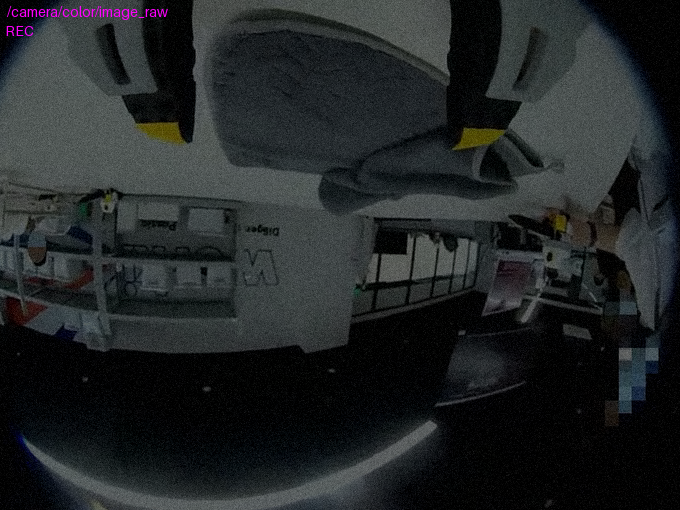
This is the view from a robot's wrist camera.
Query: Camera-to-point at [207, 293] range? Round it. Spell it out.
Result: eight feet
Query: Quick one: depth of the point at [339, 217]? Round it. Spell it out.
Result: ten feet
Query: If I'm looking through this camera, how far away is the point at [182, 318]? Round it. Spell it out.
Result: six feet
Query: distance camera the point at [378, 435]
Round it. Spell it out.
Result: six feet
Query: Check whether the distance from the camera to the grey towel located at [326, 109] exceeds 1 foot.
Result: nope
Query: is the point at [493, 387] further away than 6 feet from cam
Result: nope
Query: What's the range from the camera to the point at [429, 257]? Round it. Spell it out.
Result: seventeen feet
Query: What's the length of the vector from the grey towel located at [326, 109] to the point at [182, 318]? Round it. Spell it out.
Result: eight feet
